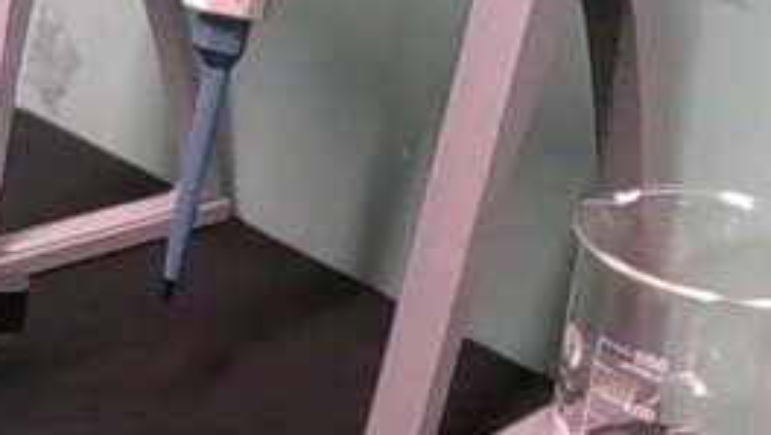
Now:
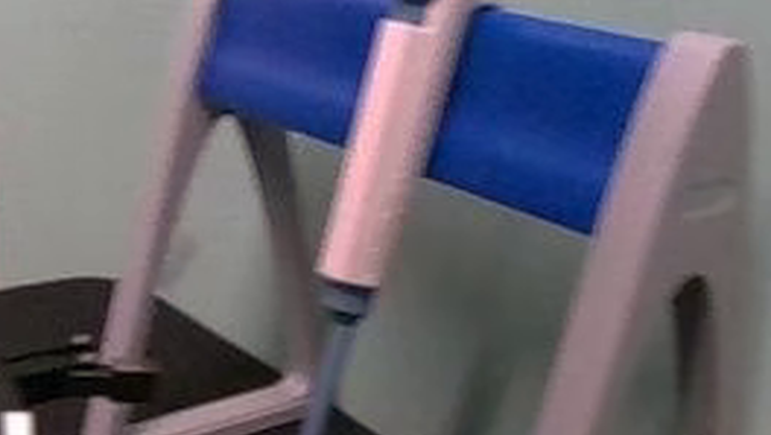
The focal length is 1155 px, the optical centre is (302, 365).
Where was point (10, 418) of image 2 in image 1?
out of view
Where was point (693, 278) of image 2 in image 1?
out of view
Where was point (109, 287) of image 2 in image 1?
out of view
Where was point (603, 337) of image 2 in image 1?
[506, 39]
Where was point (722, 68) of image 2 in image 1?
out of view
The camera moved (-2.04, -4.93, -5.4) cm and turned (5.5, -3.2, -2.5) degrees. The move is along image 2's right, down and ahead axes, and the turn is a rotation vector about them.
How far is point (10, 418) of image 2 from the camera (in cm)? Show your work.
Same point in image 1: out of view, so can't triangulate
Depth ≈ 40.3 cm
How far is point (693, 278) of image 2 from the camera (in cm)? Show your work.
Same point in image 1: out of view, so can't triangulate
Depth ≈ 40.7 cm
